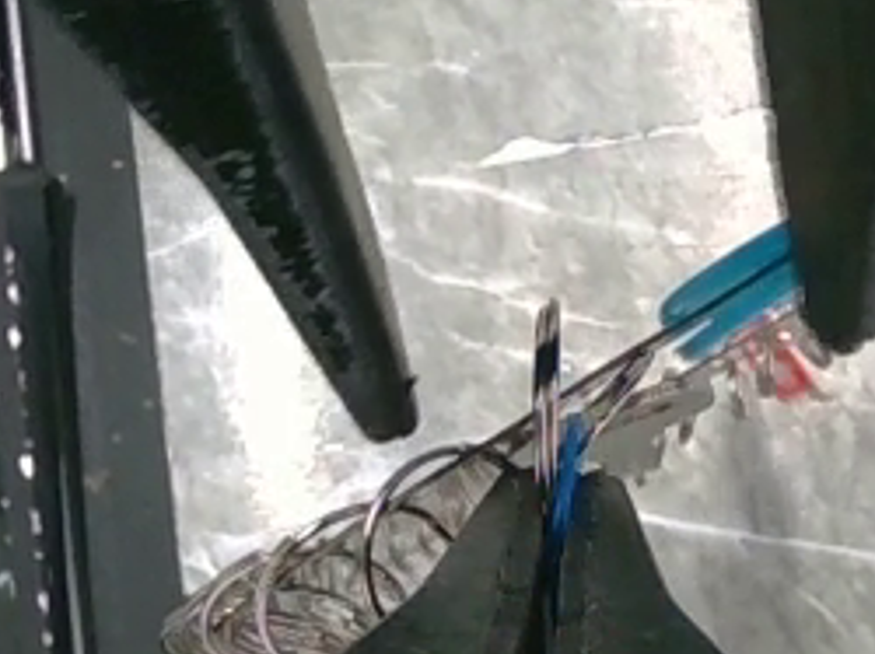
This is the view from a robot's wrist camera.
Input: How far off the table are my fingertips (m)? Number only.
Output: 0.236
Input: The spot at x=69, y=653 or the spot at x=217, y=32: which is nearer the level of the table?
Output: spot at x=69, y=653
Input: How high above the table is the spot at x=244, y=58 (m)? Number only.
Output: 0.301
